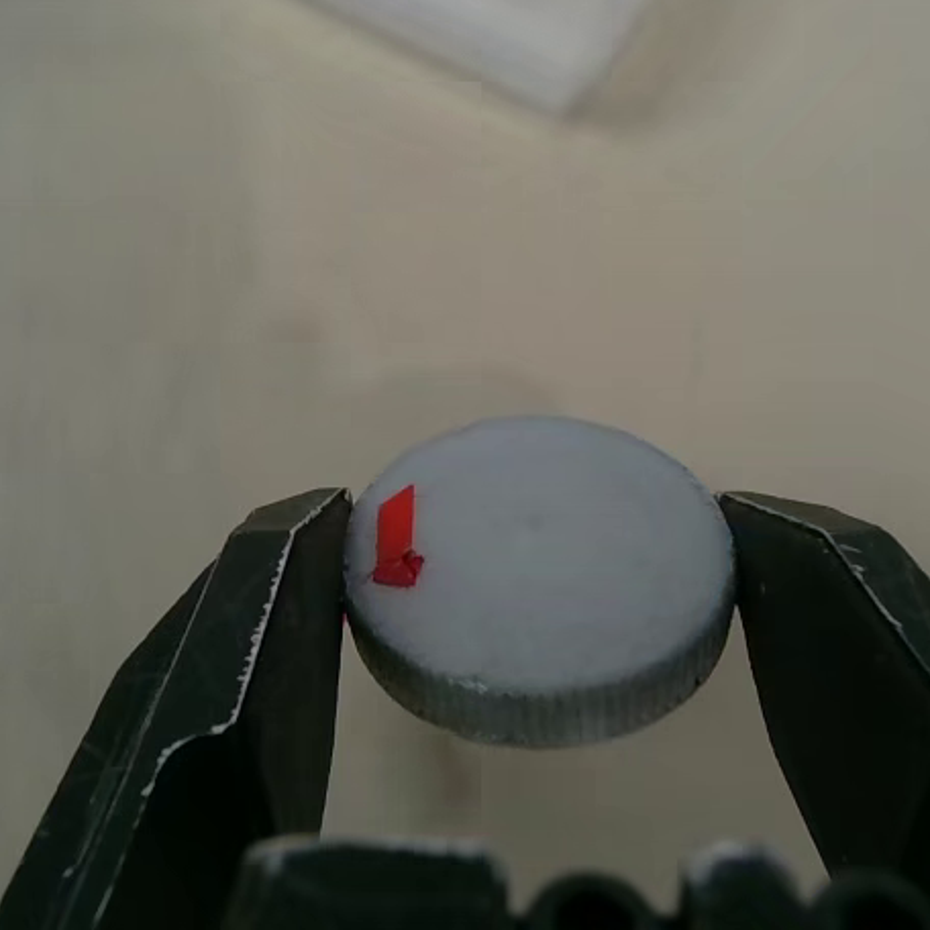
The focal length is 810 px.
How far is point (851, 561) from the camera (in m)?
0.070
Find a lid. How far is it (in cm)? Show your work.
Position in the image: (541, 574)
Endpoints: (345, 582), (733, 582)
Size in pixels = 733 − 345 = 388 px
Physical size ≈ 4.2 cm
Distance from the camera = focal length × physical size / size in pixels = 810 × 4.2 / 388 = 8.8 cm
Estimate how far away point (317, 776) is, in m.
0.075
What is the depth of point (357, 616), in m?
0.085
